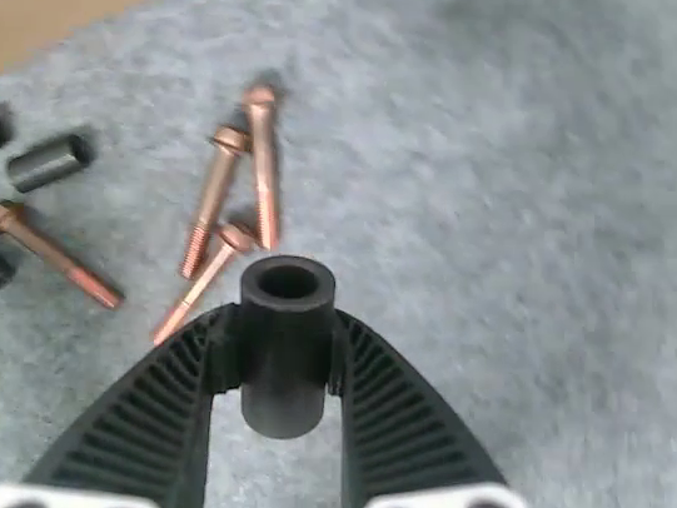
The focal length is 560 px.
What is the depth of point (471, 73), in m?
0.251
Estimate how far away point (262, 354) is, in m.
0.117
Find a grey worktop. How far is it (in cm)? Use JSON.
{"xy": [528, 120], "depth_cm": 25.1}
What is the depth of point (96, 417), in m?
0.091
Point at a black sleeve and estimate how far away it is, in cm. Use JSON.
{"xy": [285, 383], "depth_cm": 12.0}
